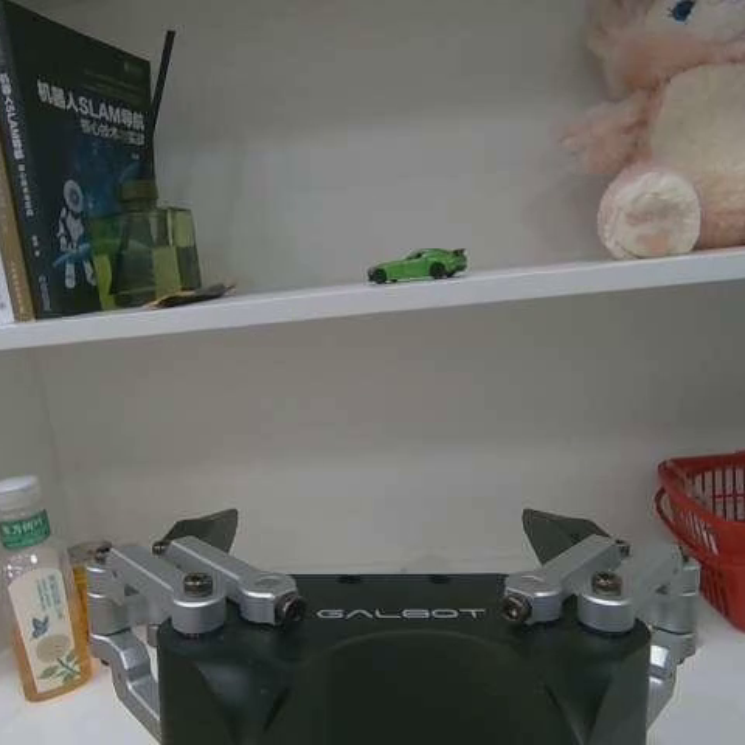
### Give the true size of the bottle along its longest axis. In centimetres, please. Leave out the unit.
20.8

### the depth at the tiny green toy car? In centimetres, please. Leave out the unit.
48.9

